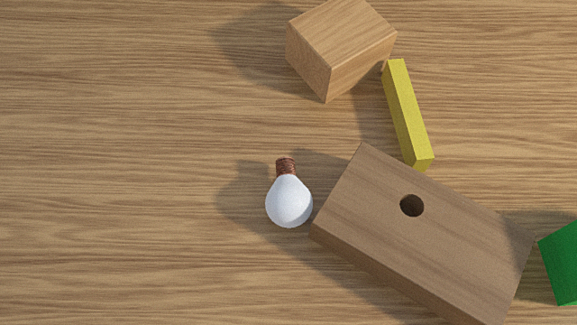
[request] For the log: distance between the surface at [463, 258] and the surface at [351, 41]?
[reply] 169 mm
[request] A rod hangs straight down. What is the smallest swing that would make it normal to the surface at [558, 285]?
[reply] 90 degrees
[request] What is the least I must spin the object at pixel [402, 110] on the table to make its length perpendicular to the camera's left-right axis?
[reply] 12 degrees
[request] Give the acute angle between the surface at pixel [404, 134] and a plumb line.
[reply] 1 degree
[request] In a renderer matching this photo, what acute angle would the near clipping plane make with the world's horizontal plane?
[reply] 26 degrees
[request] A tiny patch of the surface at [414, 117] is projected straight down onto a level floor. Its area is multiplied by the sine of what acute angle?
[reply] 90 degrees
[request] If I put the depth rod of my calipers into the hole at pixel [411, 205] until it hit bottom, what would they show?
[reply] 23 mm
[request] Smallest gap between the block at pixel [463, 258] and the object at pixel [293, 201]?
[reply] 5 mm
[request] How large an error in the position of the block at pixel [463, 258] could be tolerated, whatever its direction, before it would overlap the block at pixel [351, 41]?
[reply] 54 mm
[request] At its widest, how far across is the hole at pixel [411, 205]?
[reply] 16 mm
